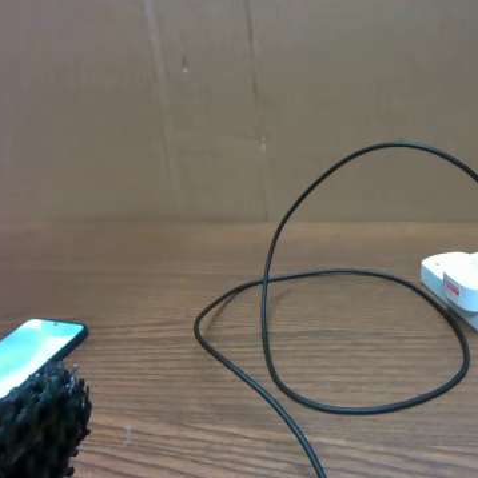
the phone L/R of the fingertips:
left
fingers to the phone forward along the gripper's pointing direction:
9.9 in
